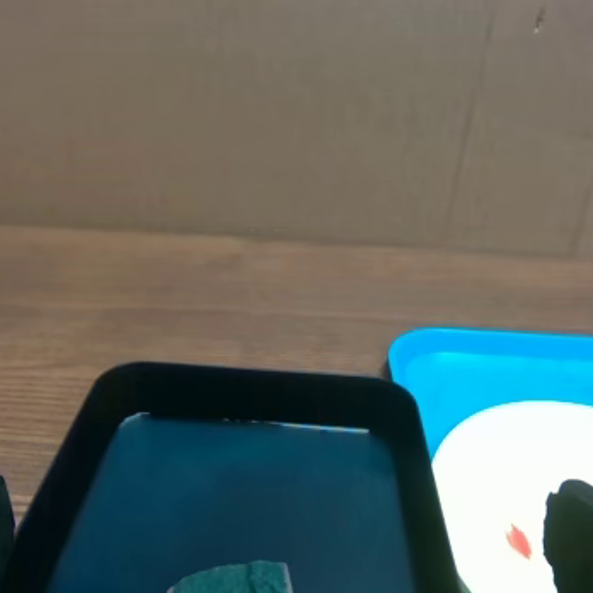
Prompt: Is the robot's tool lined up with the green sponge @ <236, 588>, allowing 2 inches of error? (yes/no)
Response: no

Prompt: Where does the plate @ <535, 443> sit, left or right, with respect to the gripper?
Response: right

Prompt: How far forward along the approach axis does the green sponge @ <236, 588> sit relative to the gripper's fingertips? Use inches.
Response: 3.1 inches

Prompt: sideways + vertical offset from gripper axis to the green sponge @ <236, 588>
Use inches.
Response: left by 0.7 inches and down by 5.1 inches

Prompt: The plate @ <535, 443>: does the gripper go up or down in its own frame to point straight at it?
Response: down

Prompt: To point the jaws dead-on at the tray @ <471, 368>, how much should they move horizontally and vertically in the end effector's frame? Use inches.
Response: right by 5.6 inches and down by 5.9 inches

